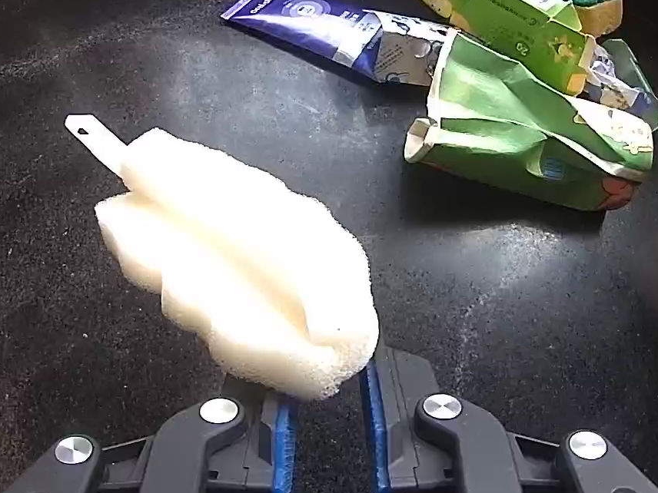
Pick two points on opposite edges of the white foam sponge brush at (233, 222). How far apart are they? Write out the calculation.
True span ≈ 3.6 cm
Edge pixels: (161, 300), (275, 178)
Span in the image = √((275 - 161)² + (300 - 178)²) = 167 px
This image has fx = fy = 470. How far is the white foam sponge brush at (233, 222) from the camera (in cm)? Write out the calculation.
Depth = focal length · true span / span in the image = 470 · 3.6 / 167 = 10.1 cm
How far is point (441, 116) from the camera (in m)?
0.205
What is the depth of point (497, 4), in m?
0.239
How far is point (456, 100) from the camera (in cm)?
21.6
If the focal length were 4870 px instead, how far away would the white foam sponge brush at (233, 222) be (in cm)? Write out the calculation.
Depth = focal length · true span / span in the image = 4870 · 3.6 / 167 = 105.0 cm
